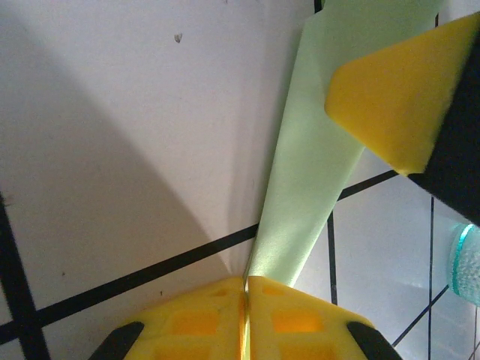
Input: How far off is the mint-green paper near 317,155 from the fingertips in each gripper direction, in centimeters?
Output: right: 2.7cm, up: 3.3cm and forward: 3.2cm
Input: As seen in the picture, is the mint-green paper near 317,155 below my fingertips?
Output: no
